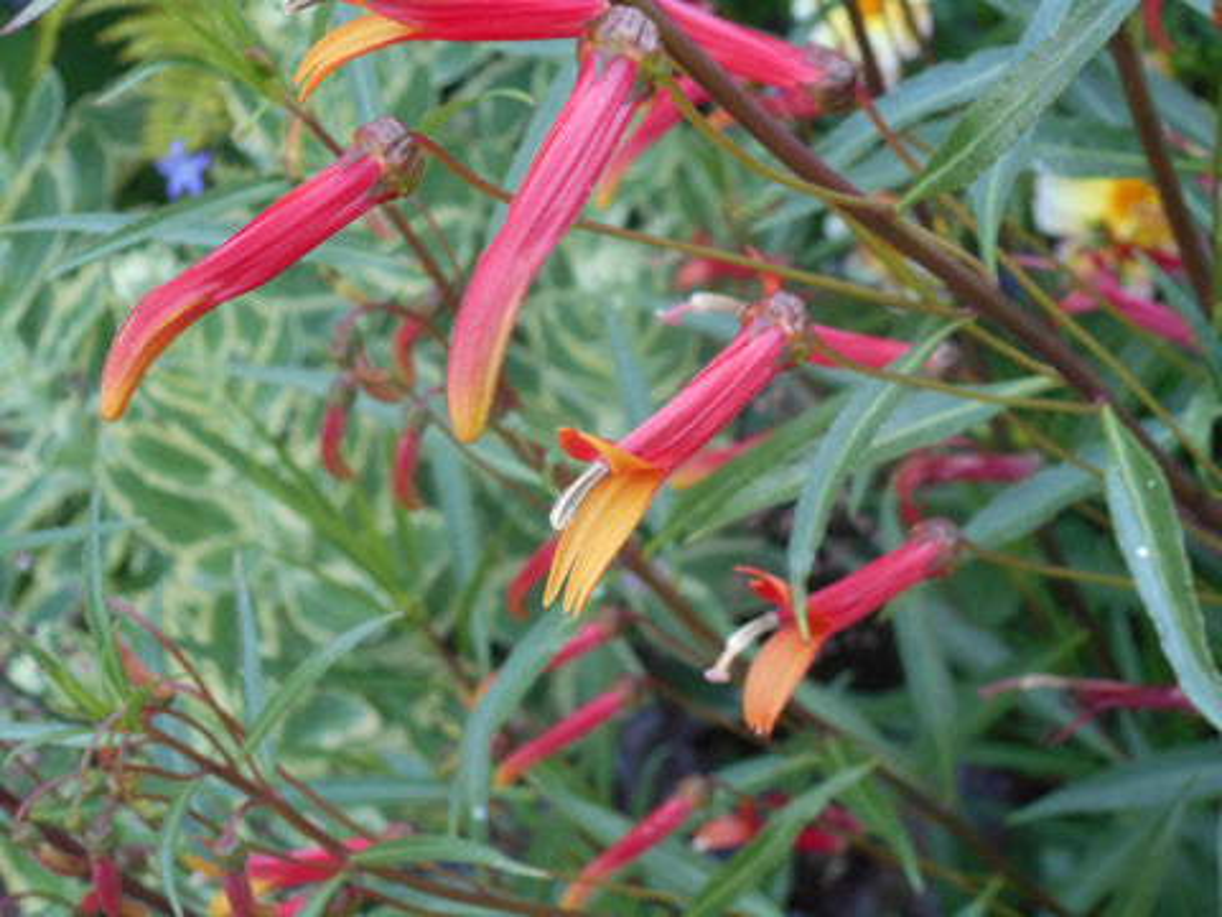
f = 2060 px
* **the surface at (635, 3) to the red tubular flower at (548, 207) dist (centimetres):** 2.1
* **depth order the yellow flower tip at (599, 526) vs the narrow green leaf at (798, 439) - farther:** narrow green leaf
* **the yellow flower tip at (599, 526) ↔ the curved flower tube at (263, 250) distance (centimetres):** 4.1
